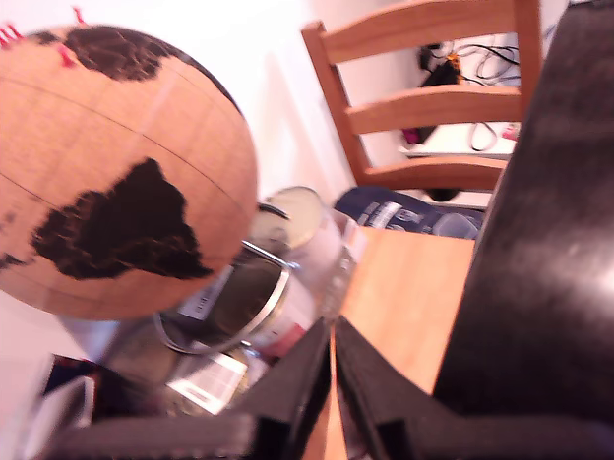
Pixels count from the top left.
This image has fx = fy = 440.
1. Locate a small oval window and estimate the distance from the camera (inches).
I don't see the small oval window anywhere in the frame.
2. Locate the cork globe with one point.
(113,174)
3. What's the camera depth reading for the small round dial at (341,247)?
The camera can't see the small round dial from here.
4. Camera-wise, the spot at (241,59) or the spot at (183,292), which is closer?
the spot at (183,292)
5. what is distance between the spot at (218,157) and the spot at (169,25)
14.7 in
